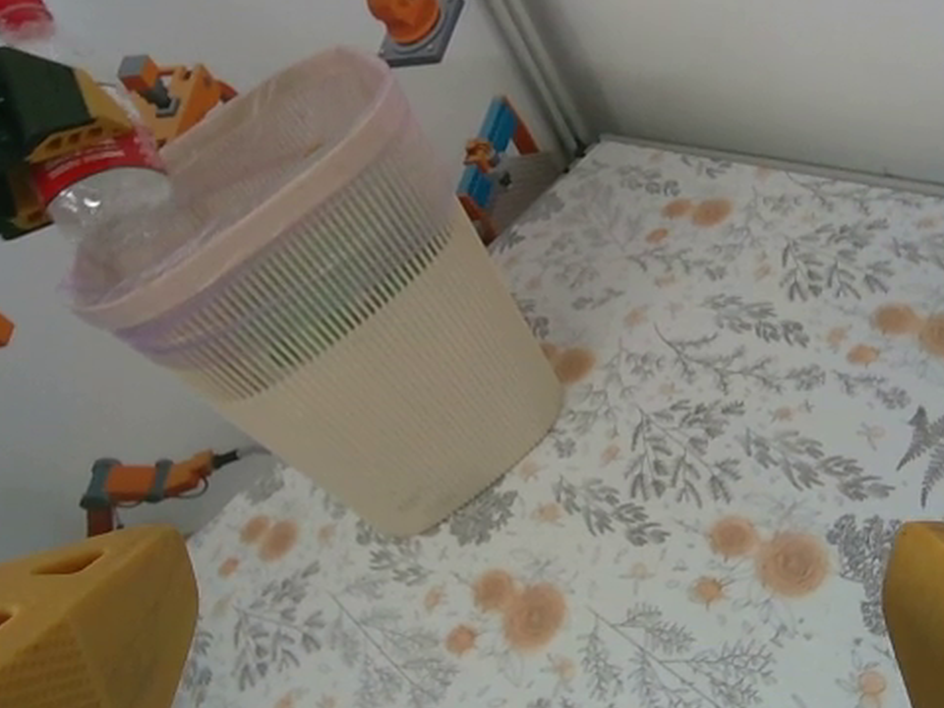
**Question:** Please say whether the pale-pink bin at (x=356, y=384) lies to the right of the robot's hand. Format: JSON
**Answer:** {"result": false}

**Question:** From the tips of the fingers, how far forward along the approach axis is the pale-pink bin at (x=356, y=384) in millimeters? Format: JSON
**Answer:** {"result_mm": 363}

